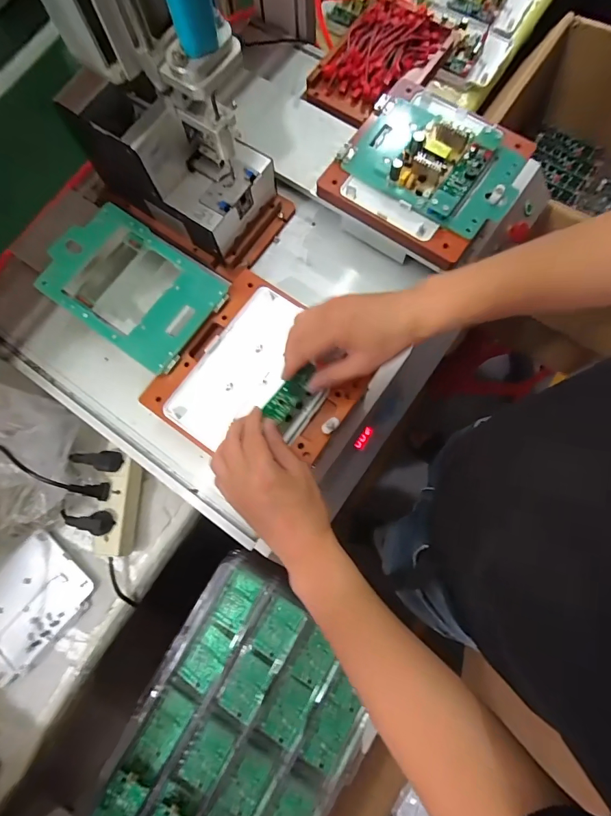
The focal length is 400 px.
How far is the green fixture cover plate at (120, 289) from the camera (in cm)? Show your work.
Edge pixels: (60, 236), (196, 332)
Physical span ≈ 19.2 cm
Span in the image = √((196 - 60)² + (332 - 236)²) = 166 px
Distance = focal length × physical span / span in the image = 400 × 19.2 / 166 = 46.3 cm
